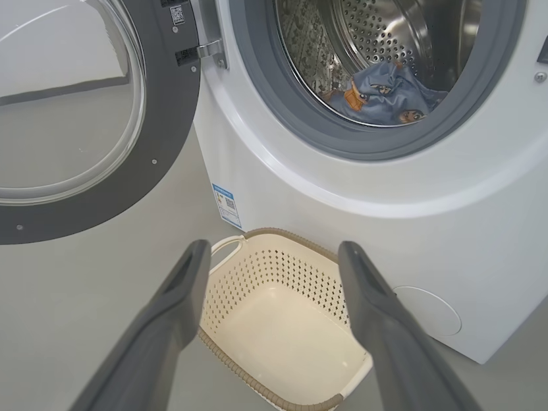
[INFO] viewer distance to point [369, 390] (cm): 50
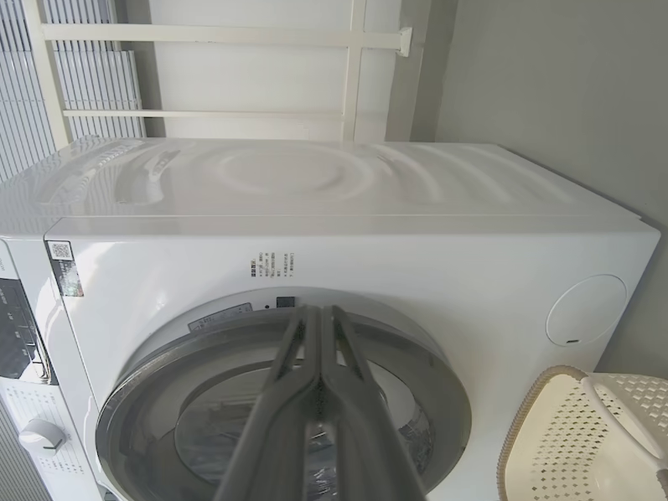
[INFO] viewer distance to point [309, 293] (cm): 45
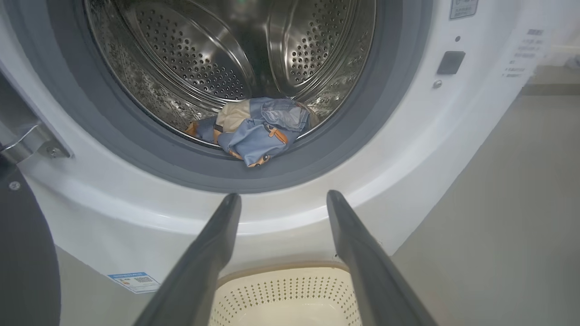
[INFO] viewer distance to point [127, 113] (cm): 24
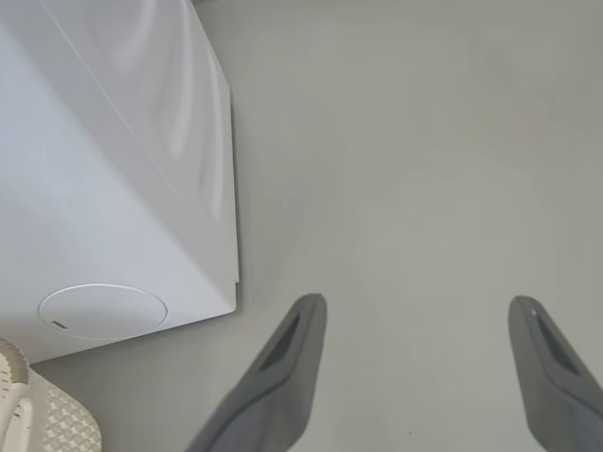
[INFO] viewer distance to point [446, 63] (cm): 77
